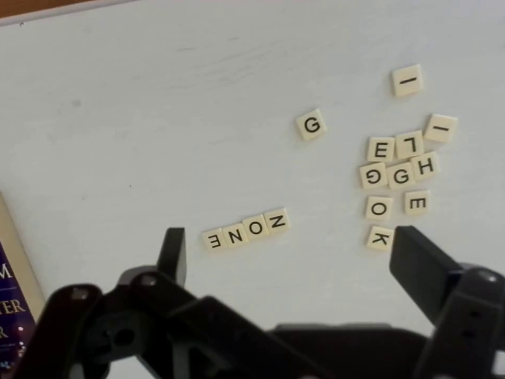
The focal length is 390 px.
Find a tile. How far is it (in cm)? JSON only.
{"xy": [406, 77], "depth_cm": 27.6}
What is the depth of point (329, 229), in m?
0.33
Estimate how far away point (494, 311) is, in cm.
9.3
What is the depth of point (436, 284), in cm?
12.9
